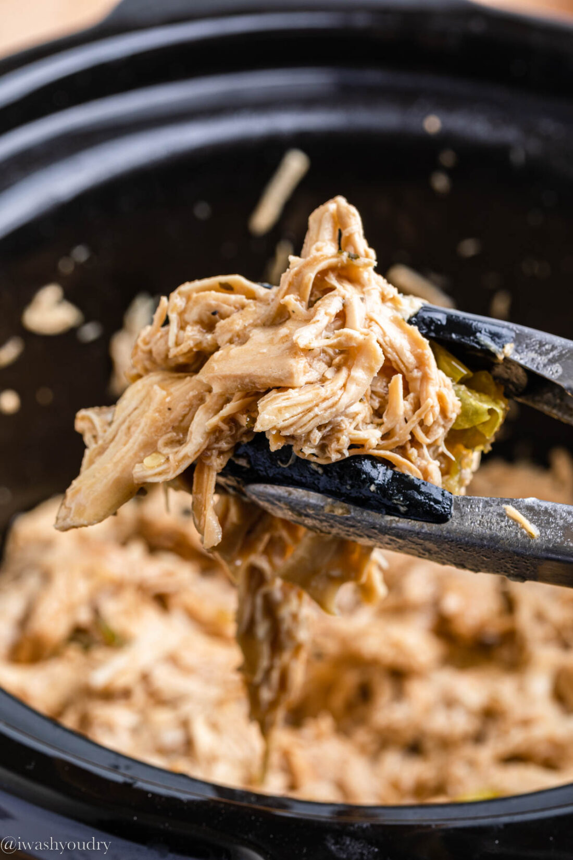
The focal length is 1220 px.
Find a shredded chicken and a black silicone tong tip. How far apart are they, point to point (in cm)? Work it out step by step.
Shredded chicken: pixel (288, 395), depth: about 27.8 cm
Black silicone tong tip: pixel (339, 481), depth: about 28.9 cm
Difference in the image plane: about 2.4 cm
Depth difference = 28.9 - 27.8 = 1.1 cm
Distance = sqrt(difference in the image plane^2 + depth difference^2) = sqrt(2.4^2 + 1.1^2) = 2.6 cm
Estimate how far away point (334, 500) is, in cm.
29.1
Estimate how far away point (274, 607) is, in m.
0.384
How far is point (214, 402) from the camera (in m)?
0.295
